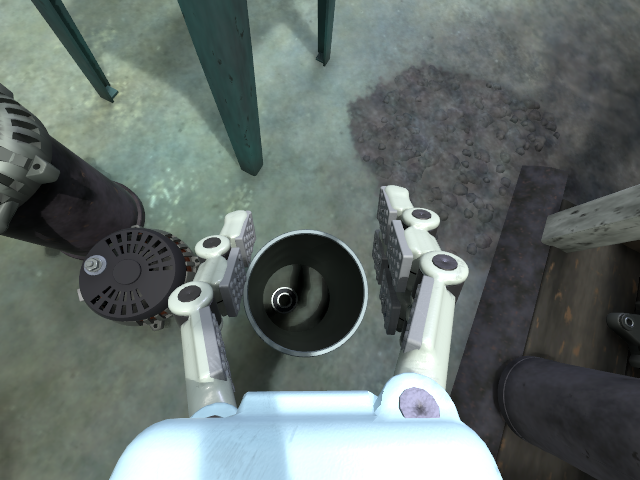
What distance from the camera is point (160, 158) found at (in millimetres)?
454

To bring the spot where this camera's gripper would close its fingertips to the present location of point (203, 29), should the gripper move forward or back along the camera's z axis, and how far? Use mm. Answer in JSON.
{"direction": "forward", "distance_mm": 100}

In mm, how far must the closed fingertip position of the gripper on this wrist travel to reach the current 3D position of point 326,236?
114

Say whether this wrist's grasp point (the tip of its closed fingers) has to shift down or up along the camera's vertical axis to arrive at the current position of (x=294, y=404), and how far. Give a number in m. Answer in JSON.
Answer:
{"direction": "down", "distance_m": 0.038}

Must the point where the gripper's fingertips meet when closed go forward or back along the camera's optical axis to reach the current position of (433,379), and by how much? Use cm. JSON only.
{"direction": "back", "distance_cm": 8.2}

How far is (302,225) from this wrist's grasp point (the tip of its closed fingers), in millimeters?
315

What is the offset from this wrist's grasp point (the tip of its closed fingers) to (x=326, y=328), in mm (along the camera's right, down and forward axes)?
(11, 112, 192)

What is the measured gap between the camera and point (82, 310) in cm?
38.9

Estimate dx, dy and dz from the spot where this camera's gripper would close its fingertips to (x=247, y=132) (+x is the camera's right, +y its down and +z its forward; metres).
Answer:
(-0.094, -0.138, 0.223)

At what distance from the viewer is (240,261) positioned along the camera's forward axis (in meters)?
0.12

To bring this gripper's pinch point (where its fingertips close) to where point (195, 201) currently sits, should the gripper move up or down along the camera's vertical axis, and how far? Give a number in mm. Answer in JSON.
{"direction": "up", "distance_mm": 57}

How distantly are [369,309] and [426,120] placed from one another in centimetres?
38.0

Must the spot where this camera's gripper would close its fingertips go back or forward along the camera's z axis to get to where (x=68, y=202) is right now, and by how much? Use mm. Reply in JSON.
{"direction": "forward", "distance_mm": 143}

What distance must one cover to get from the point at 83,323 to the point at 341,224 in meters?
0.40

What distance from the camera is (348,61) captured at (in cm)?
55.0

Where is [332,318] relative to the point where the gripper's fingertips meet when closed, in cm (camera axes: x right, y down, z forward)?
(1.9, 10.5, 21.1)

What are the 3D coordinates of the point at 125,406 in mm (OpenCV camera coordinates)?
(-259, 222, 369)

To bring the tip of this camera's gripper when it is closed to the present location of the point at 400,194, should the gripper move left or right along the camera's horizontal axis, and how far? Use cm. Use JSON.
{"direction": "right", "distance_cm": 4.0}

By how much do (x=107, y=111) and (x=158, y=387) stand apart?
0.44 meters

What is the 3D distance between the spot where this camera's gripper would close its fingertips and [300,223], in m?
0.32
